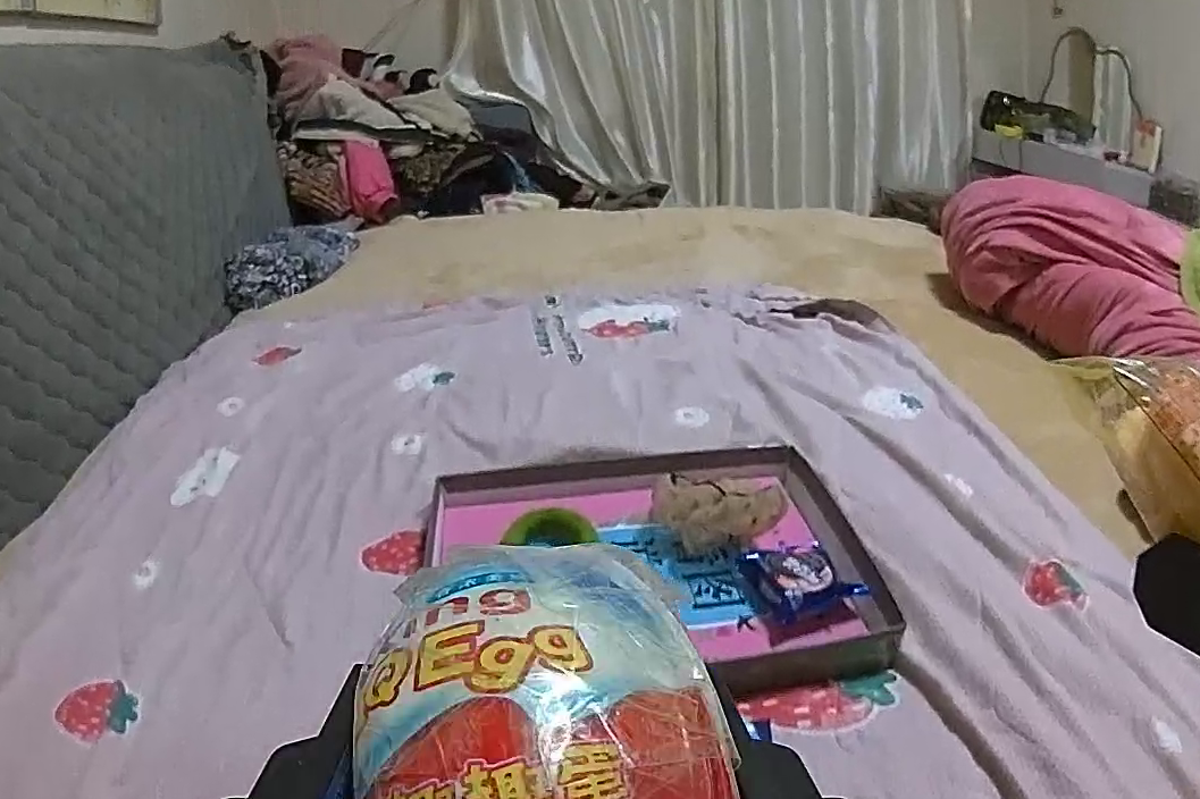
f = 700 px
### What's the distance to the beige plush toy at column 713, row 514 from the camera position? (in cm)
48.5 cm

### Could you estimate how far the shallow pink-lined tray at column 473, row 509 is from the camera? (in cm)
57.1 cm

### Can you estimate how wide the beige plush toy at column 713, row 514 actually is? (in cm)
5.1 cm

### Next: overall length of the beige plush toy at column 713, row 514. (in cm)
9.5 cm

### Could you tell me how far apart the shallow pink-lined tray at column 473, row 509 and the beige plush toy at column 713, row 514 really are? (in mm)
196 mm

